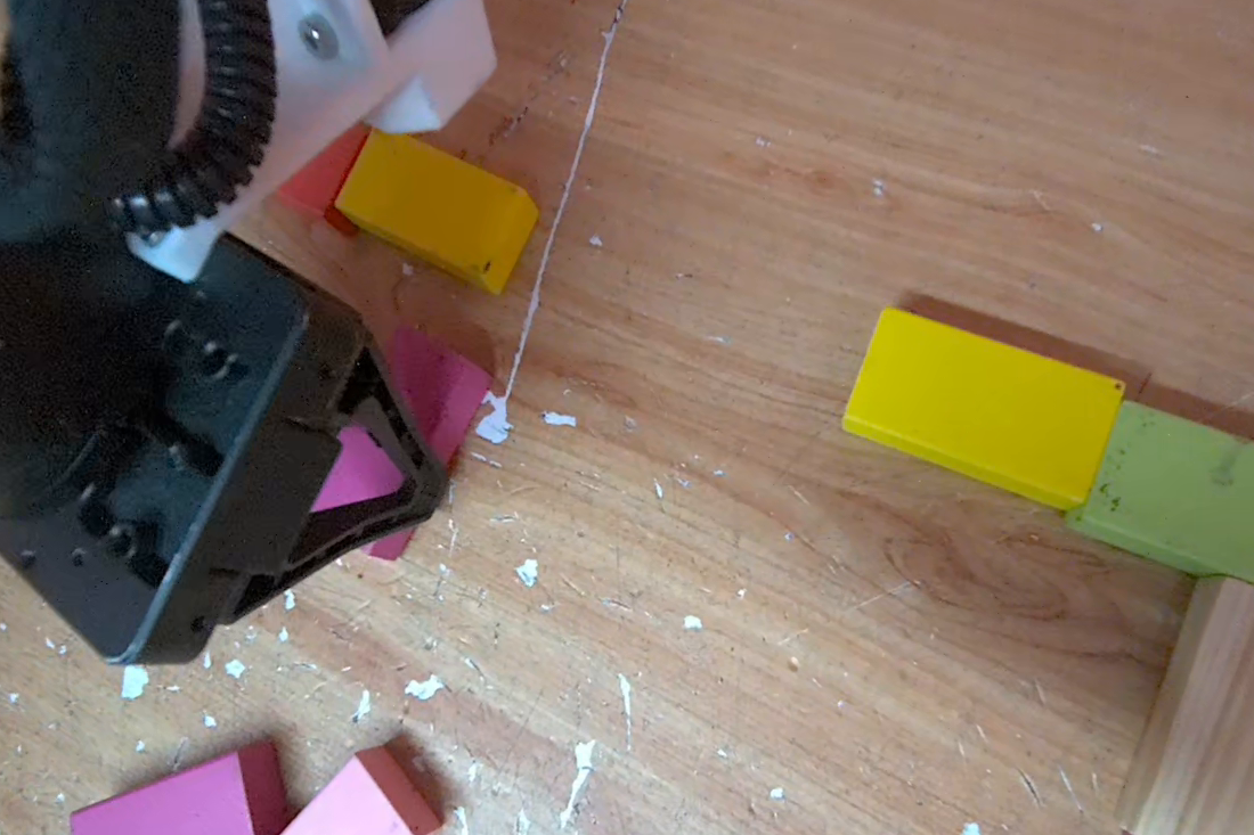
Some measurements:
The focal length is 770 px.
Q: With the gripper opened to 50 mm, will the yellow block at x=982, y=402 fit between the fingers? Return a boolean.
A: True
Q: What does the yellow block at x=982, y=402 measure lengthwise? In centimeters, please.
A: About 6.1 cm
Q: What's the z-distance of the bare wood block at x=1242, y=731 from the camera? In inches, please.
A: About 6.8 in
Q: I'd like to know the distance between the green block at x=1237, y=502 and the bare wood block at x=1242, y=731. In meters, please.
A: About 0.049 m
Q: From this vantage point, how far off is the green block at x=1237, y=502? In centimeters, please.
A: About 17.8 cm
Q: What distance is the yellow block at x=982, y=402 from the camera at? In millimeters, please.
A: About 193 mm
